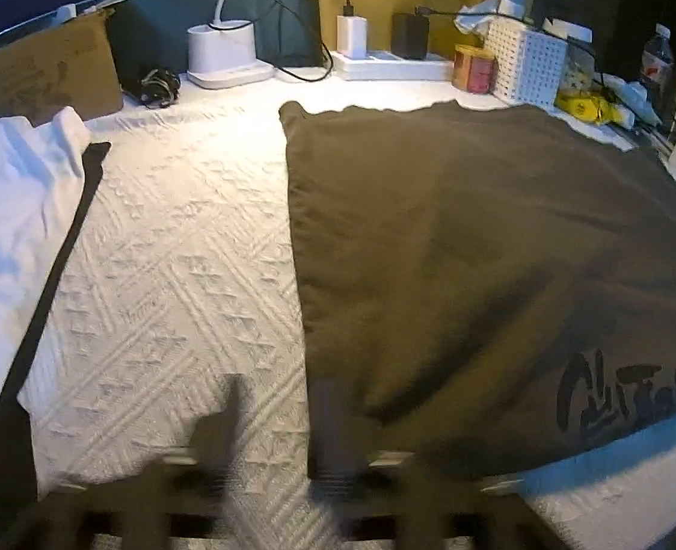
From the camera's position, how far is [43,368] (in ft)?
0.45

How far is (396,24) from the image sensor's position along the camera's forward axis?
42.6 centimetres

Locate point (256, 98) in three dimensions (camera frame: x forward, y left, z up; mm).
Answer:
(369, 84, 196)

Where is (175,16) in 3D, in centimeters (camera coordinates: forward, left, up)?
(36.6, 19.7, 34.8)

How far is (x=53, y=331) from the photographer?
152 millimetres

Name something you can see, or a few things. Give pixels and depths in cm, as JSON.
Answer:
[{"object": "white textured table cover", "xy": [178, 281], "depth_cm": 18.6}, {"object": "dark brown garment", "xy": [484, 256], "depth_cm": 19.1}, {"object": "black strap", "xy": [57, 269], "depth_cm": 17.7}]

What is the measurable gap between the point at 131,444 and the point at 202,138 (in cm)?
25.9

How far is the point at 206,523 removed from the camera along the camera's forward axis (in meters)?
0.06

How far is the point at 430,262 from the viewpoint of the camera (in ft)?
0.63

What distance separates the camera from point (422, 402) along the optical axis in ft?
0.48

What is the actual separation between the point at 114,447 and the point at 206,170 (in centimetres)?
20.6

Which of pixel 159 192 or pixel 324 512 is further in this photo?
pixel 159 192

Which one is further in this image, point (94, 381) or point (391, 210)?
point (391, 210)

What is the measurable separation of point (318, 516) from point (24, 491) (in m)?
0.13

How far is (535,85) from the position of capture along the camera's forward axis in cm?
41.0

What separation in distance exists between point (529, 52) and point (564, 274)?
0.37 metres

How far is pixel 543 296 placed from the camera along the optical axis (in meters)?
0.17

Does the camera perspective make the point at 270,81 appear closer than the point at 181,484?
No
